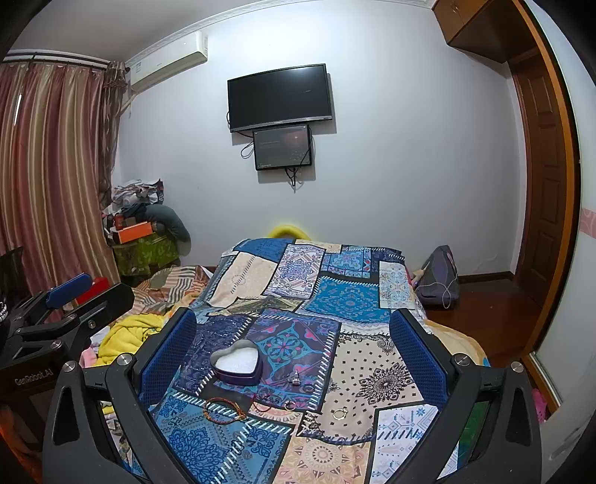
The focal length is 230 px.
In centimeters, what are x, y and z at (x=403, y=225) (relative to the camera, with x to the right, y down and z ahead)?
(82.8, -15.1, 154.5)

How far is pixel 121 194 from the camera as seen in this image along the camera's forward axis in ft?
4.95

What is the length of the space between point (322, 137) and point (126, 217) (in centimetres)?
159.3

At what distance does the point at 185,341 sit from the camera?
0.10 m

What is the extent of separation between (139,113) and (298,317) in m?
2.38

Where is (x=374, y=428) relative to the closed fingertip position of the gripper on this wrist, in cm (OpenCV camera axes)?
(11.7, 22.1, 10.3)

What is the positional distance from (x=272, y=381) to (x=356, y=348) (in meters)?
0.18

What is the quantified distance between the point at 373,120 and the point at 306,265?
1.17 metres

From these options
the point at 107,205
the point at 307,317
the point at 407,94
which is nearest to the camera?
the point at 307,317

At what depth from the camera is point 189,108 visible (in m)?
1.55

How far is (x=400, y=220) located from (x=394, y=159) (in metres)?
0.45

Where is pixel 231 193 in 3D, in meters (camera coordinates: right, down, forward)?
(-0.459, -0.410, 1.714)

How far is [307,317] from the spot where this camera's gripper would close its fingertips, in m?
0.45

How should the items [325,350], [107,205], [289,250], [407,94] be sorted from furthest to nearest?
[107,205], [407,94], [289,250], [325,350]

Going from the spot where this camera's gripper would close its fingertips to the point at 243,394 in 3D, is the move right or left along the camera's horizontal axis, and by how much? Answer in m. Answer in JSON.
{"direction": "left", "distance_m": 0.082}

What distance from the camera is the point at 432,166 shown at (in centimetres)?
136.0

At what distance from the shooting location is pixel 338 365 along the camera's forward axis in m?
0.40

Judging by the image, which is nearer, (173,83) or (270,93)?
(270,93)

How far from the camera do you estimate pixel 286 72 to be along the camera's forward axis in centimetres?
128.7

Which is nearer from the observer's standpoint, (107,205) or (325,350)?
(325,350)

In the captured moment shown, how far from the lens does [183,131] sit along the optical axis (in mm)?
1621

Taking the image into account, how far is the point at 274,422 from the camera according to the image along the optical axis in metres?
0.28

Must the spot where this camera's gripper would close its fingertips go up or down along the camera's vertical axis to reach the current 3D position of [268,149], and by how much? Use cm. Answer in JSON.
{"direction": "up", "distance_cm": 70.3}

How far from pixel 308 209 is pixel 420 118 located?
109.8 cm

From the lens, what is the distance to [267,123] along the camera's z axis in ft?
4.70

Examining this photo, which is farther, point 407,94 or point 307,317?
point 407,94

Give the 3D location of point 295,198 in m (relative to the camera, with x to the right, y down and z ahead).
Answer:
(0.037, -0.344, 1.639)
